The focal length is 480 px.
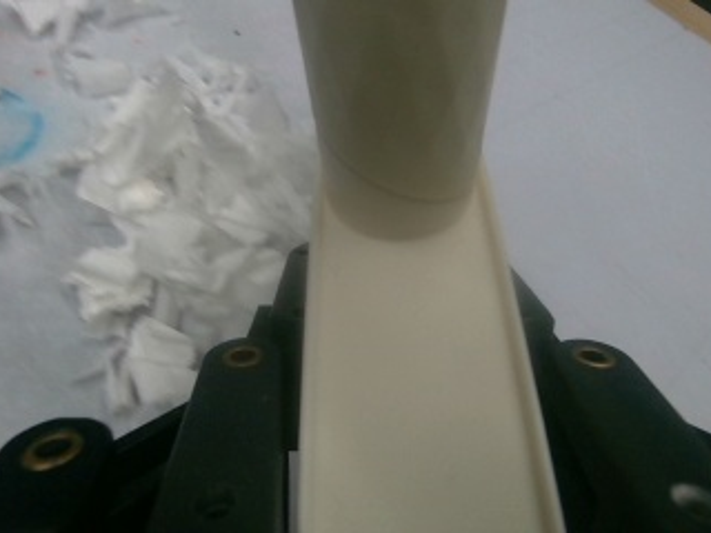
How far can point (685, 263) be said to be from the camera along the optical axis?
0.200m

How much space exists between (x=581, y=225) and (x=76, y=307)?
0.614 feet

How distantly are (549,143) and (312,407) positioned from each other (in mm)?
198

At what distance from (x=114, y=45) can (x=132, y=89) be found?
0.030 metres

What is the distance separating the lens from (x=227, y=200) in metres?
0.165

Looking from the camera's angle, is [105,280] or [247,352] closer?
[247,352]

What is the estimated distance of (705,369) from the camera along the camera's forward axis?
17.4cm

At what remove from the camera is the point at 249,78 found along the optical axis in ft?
0.681

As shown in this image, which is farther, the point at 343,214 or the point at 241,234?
the point at 241,234

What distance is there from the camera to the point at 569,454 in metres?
0.064

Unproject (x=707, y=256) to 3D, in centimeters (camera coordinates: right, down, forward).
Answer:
(15.0, -0.4, 20.5)

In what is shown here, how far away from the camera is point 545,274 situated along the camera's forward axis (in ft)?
0.599

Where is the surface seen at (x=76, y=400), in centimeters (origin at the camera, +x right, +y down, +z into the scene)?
(-7.4, 3.6, 12.7)

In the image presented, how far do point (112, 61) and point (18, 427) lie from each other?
148mm

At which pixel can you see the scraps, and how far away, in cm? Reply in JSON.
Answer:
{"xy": [158, 243], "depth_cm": 15.4}

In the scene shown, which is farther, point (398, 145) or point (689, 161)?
point (689, 161)

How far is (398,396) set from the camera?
7.0 centimetres

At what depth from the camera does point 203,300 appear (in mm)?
145
